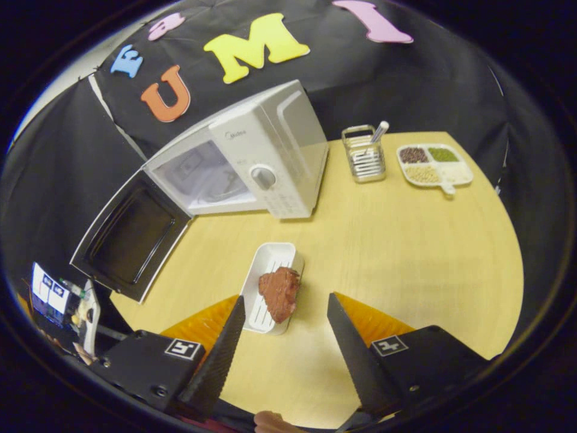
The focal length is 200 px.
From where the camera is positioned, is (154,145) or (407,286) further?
(154,145)

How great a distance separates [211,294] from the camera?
13.35 inches

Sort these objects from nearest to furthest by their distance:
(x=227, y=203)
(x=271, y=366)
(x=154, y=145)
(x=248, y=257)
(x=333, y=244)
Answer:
(x=271, y=366)
(x=333, y=244)
(x=248, y=257)
(x=227, y=203)
(x=154, y=145)

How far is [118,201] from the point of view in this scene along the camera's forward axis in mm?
383

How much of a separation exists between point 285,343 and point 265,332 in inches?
1.86

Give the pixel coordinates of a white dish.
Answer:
(264,270)

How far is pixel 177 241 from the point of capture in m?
0.538

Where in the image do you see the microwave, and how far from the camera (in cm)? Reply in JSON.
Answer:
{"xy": [258, 156], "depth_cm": 27.1}

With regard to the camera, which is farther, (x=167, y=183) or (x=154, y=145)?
(x=154, y=145)

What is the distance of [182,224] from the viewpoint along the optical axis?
559mm

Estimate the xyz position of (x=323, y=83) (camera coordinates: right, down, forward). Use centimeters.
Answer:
(11.7, -47.5, 46.2)

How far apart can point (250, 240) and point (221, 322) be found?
31.4cm

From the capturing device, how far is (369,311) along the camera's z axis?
0.344 feet

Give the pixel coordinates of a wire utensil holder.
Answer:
(366,159)

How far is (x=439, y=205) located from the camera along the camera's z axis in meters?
0.269

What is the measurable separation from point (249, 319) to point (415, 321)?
0.807 feet

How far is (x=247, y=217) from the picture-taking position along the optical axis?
0.464m

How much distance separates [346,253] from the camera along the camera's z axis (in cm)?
29.4

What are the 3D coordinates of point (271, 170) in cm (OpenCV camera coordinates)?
(-2.5, -8.0, 28.7)

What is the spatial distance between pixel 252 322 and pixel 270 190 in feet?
0.823
